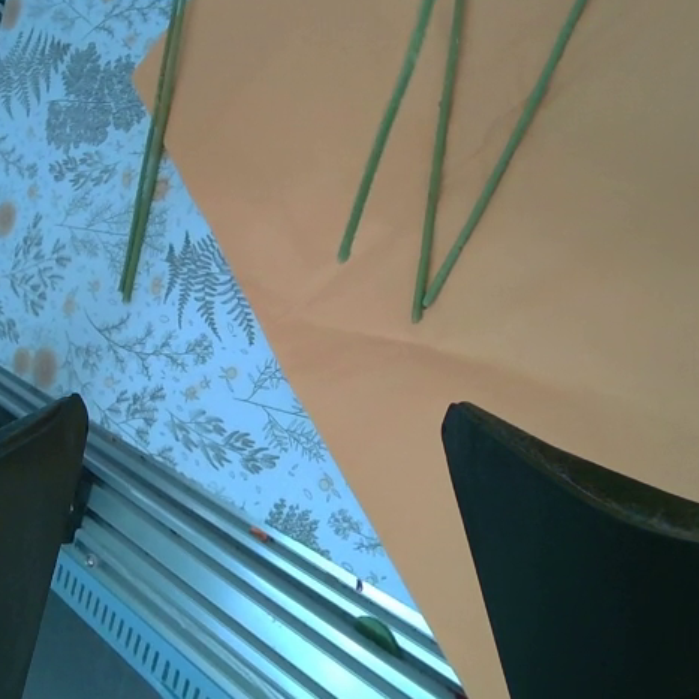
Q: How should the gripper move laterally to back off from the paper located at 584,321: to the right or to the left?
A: left
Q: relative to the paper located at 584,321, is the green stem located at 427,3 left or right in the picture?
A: left
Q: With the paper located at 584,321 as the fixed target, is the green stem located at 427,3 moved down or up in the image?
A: down
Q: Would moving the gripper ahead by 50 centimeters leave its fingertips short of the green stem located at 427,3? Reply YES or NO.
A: NO
